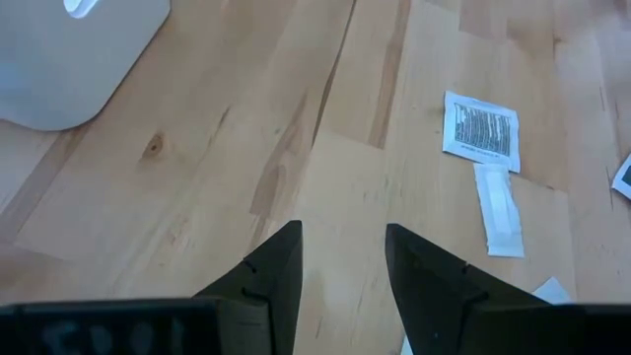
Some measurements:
Input: Is the printed square closer to the image's right edge than to its left edge?
Output: yes
Input: With x growing to the right, is centre_x minus the strip's x greater than zero?
Output: no
